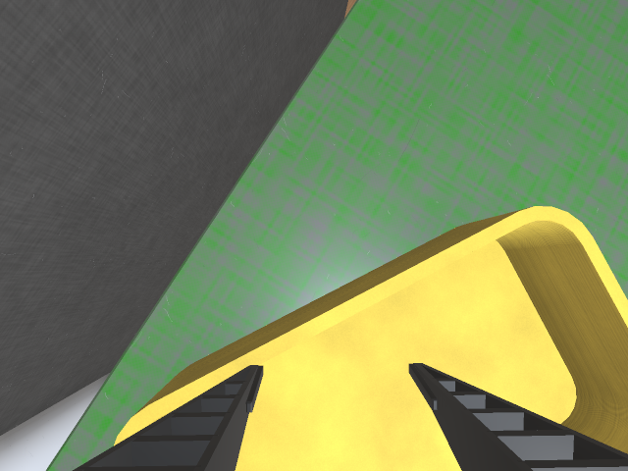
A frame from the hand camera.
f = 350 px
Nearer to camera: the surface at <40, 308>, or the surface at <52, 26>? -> The surface at <52, 26> sits closer.
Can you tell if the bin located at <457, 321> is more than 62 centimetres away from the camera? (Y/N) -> N
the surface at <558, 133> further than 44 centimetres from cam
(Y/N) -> N
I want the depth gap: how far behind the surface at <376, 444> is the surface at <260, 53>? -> 32.2 centimetres.
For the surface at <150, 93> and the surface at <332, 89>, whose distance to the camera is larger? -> I think the surface at <150, 93>.
